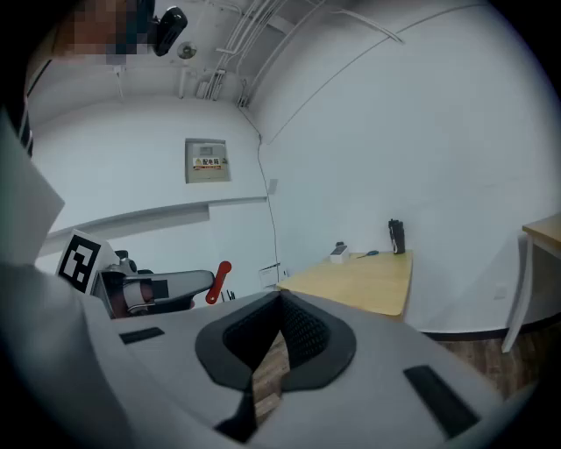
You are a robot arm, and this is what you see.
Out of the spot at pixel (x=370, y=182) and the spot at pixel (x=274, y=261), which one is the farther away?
When the spot at pixel (x=370, y=182) and the spot at pixel (x=274, y=261) are compared by camera distance, the farther is the spot at pixel (x=274, y=261).
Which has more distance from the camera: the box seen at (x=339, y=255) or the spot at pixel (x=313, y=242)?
Between the box seen at (x=339, y=255) and the spot at pixel (x=313, y=242), the one that lies farther from the camera is the spot at pixel (x=313, y=242).
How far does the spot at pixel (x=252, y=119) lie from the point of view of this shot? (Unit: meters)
The depth of the spot at pixel (x=252, y=119) is 1.60 meters.
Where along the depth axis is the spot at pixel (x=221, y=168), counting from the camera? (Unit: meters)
The estimated depth of the spot at pixel (x=221, y=168) from the camera is 1.29 meters.
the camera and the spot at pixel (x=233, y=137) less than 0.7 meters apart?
no
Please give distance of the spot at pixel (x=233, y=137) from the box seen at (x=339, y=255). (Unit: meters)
The spot at pixel (x=233, y=137) and the box seen at (x=339, y=255) are 1.70 meters apart.
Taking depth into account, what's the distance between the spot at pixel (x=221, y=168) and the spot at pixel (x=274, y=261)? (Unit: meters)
The spot at pixel (x=274, y=261) lies at a distance from the spot at pixel (x=221, y=168) of about 1.17 meters.
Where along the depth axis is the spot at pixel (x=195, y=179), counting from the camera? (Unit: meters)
Relative to the camera, the spot at pixel (x=195, y=179) sits at a depth of 1.12 meters.
